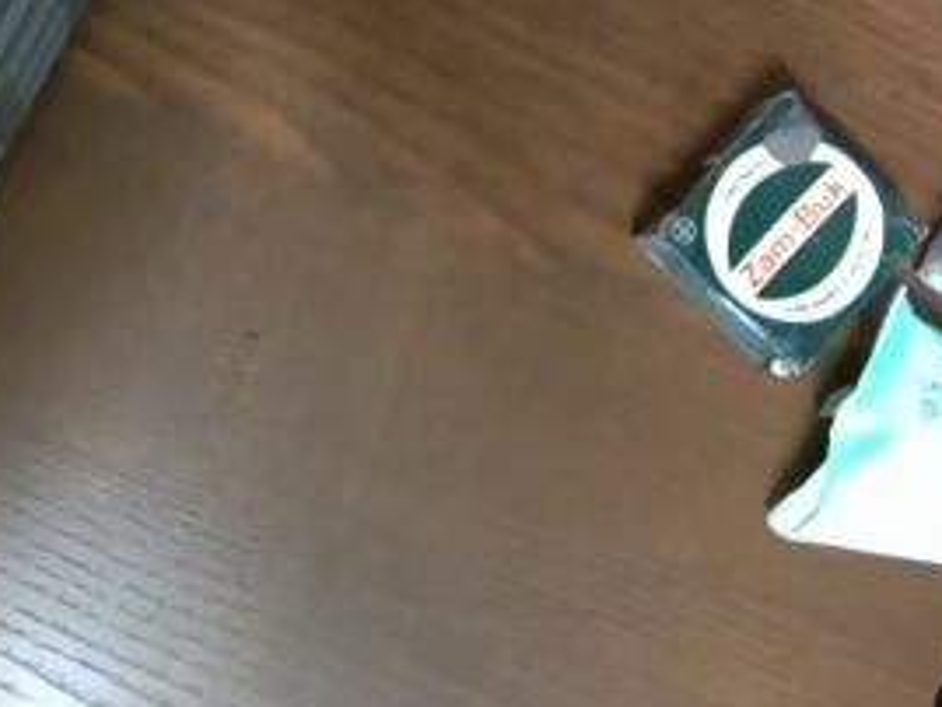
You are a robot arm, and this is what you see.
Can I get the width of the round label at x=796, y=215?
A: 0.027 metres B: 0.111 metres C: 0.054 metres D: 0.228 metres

C

